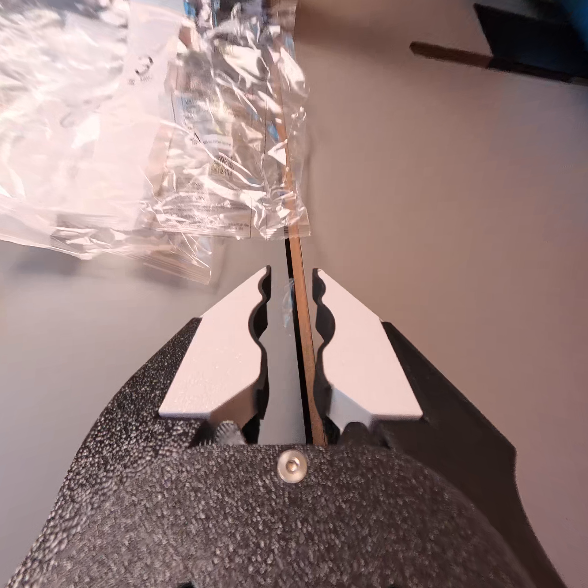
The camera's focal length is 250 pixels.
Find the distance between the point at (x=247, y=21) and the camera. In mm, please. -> The point at (x=247, y=21) sits about 185 millimetres away.
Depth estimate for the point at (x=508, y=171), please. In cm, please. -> Somewhere near 25.5 centimetres.
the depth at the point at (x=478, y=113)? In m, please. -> It's roughly 0.269 metres from the lens.
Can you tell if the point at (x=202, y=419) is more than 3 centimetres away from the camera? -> yes
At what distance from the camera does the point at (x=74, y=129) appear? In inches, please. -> Looks like 6.6 inches.
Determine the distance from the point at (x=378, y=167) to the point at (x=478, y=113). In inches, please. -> 6.2 inches or so.
